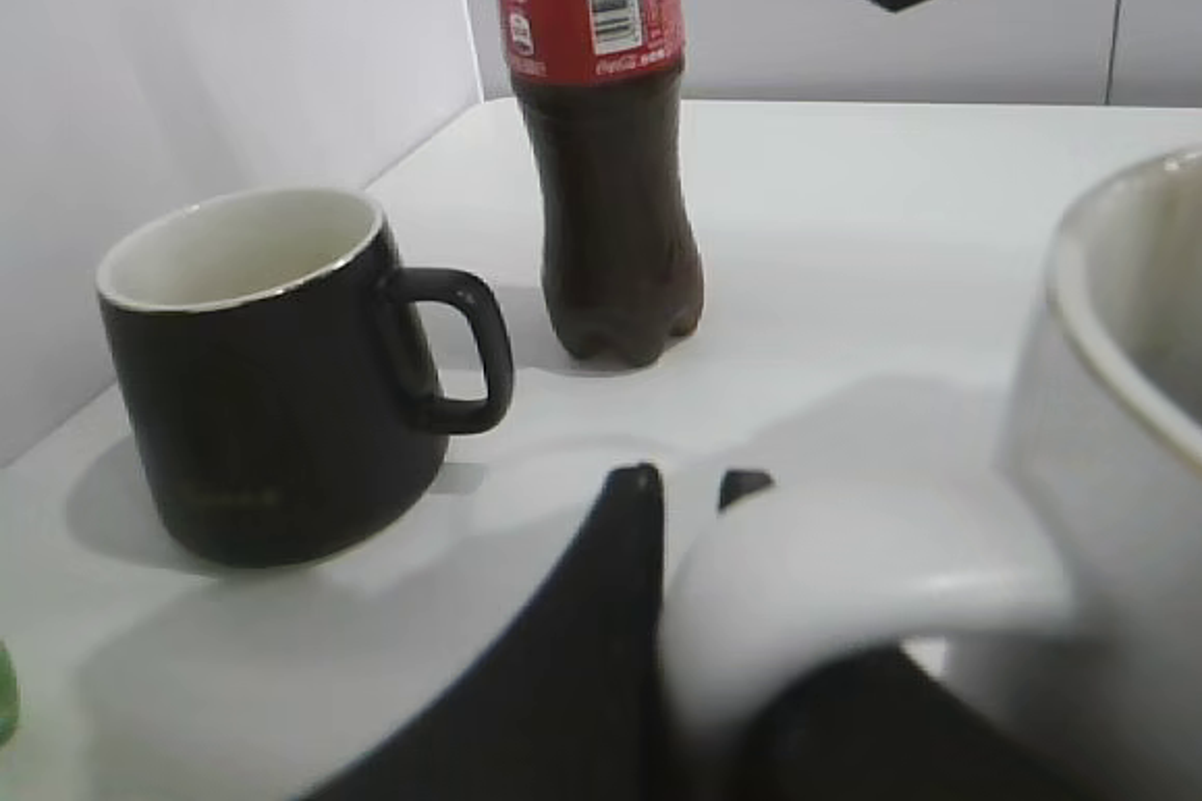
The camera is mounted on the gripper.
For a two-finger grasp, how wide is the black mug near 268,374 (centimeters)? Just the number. 10.7
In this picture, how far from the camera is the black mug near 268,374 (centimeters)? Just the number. 27.9
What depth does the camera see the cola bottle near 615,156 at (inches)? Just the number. 13.4
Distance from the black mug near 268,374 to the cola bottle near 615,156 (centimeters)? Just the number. 12.9
